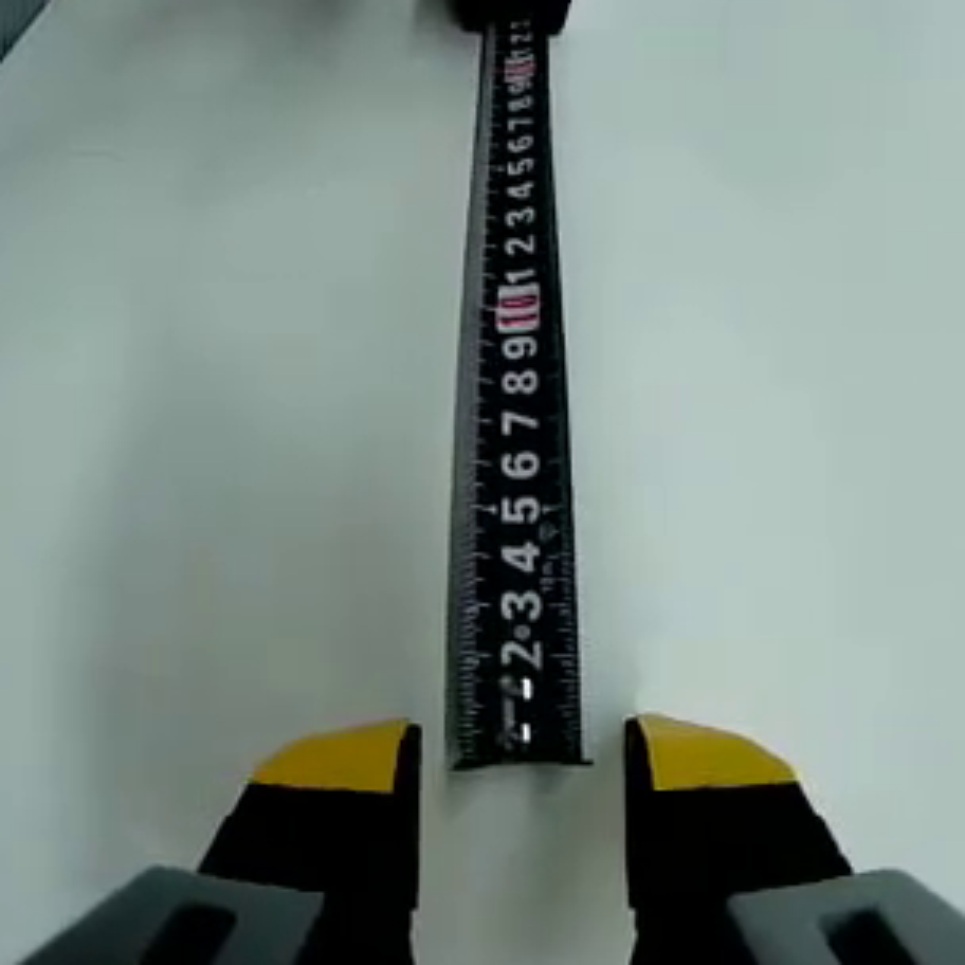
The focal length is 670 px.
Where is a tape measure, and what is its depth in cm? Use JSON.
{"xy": [515, 687], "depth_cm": 11.9}
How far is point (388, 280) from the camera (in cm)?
17.6
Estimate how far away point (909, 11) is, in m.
0.265
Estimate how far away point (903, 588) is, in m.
0.144
